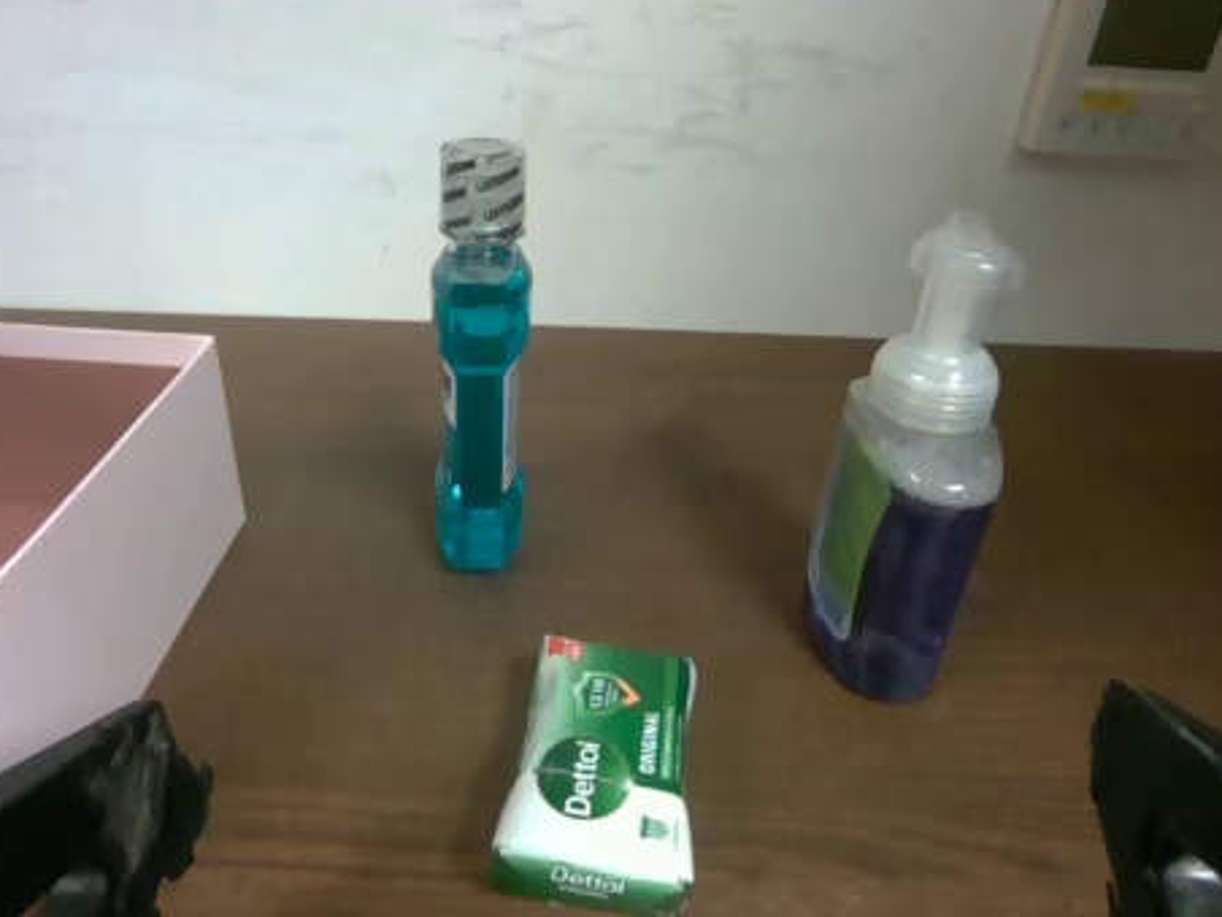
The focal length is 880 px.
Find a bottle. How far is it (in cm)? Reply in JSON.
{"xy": [917, 474], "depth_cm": 29.4}
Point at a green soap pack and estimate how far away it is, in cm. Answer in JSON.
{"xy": [593, 837], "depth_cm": 24.3}
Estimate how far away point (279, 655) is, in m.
0.334
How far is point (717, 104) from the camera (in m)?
0.561
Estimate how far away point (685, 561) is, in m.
0.404
